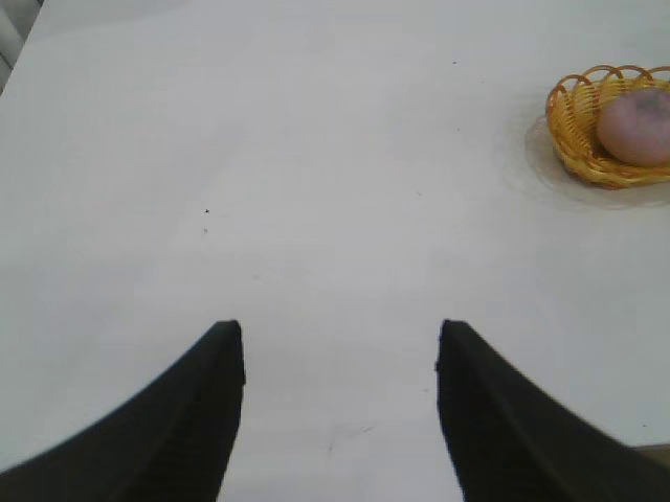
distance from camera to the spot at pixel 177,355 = 14.1in
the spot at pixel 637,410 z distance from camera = 13.4in
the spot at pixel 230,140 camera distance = 18.5in
